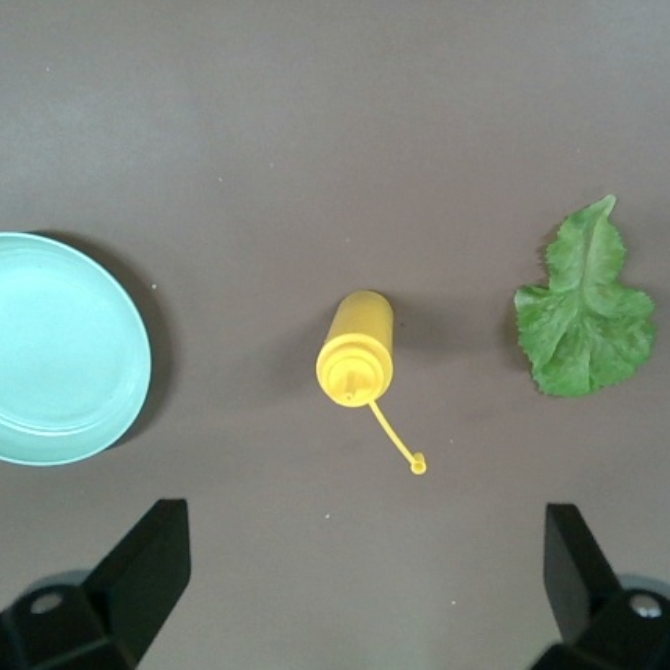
Side to side, the width of the green lettuce leaf seen at (586, 310) is about 0.092 metres.
Of the pair the mint-green plate seen at (25, 346) and the yellow squeeze bottle seen at (356, 349), the one farther out is the mint-green plate.
Measured from the camera, the green lettuce leaf seen at (586, 310) is 0.504 metres away.
